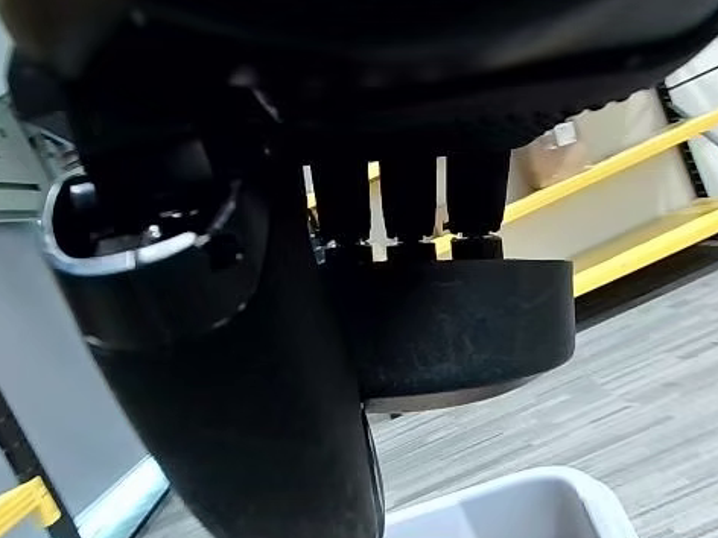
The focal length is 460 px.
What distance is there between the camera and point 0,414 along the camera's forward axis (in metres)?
0.821

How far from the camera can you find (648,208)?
2.052 metres

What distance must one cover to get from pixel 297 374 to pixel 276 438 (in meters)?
0.012

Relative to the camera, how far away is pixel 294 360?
6.9 centimetres

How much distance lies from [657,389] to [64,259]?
140.6 cm

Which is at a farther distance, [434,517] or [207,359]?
[434,517]

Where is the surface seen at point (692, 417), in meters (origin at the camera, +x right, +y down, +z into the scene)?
(0.743, 0.331, 1.019)

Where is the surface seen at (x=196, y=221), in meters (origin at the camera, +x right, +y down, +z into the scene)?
(-0.022, -0.006, 0.061)

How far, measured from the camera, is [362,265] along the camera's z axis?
0.087m

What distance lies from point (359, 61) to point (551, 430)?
4.397 feet

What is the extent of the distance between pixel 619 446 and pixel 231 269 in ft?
4.001

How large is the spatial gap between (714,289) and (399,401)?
187.3cm

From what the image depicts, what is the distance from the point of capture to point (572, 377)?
1.412 meters

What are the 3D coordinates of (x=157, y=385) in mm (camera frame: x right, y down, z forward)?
(-29, 17, 66)

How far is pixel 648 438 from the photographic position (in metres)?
1.020

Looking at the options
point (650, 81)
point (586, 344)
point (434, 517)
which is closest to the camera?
point (650, 81)

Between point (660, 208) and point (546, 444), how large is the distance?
1.433 meters

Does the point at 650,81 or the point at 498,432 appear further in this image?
the point at 498,432

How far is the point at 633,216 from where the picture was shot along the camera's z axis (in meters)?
2.057

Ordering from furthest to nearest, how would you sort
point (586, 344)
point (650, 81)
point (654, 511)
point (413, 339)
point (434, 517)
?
point (586, 344) → point (654, 511) → point (434, 517) → point (413, 339) → point (650, 81)

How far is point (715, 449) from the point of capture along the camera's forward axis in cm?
90.9

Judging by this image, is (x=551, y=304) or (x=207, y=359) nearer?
(x=207, y=359)

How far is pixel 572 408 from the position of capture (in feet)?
4.144
